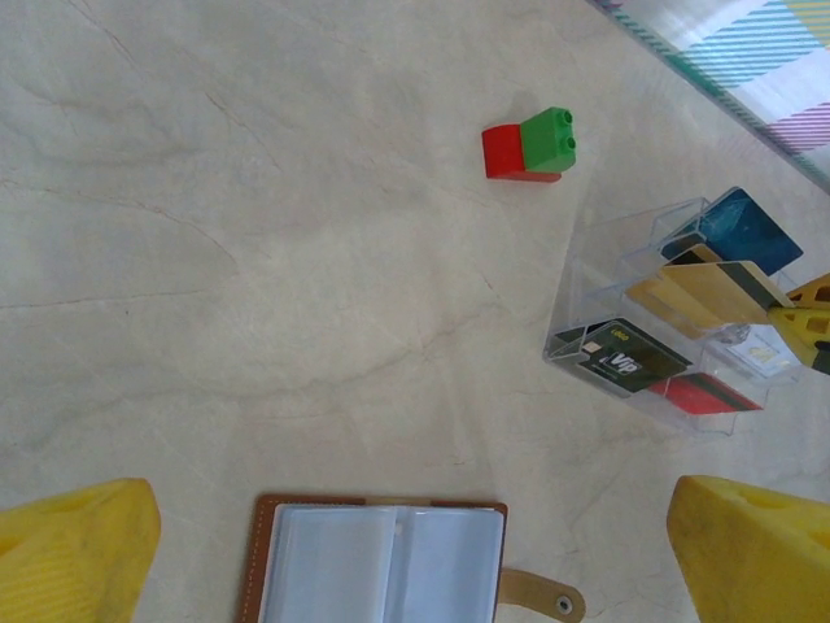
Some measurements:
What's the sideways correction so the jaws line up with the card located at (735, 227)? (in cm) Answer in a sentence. The TCP must translate sideways to align with the card located at (735, 227), by 20.0cm to the right.
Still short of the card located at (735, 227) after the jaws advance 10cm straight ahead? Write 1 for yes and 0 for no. 1
